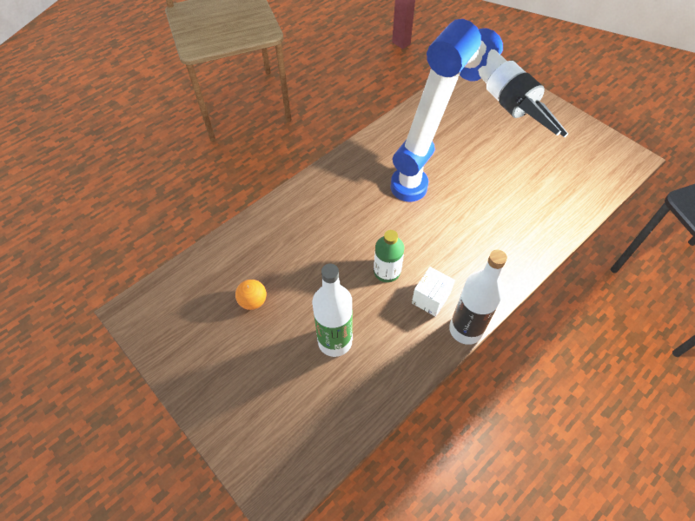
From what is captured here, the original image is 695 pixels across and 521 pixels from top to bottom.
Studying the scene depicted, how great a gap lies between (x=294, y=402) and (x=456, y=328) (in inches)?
14.79

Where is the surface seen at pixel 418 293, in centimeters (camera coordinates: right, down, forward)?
(15.6, 7.2, 114.5)

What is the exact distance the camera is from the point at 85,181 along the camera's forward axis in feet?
7.769

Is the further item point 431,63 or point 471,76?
point 471,76

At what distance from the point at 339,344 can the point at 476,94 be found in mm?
932

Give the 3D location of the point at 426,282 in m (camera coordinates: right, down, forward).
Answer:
(0.176, 0.049, 1.150)

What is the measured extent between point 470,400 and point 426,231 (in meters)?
0.799

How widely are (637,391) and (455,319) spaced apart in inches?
44.52

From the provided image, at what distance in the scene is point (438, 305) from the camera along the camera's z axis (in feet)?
3.720

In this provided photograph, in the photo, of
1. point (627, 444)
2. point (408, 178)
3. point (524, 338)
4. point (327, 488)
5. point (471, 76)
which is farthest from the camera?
point (524, 338)

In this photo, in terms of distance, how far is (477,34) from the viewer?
975mm

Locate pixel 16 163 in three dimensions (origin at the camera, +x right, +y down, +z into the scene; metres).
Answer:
(-1.546, -0.452, 2.427)

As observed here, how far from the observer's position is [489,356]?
1907mm

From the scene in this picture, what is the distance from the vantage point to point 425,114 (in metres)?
1.114

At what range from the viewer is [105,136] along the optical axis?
99.03 inches

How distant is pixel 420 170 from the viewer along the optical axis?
126.2cm

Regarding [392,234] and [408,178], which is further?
[408,178]

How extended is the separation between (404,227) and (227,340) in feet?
1.677

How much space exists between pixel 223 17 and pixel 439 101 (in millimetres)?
1558

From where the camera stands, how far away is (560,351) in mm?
1916

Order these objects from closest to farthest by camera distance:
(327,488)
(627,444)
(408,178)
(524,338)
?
(327,488)
(408,178)
(627,444)
(524,338)

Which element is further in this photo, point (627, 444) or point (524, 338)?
point (524, 338)

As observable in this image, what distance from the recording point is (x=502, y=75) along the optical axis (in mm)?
1022
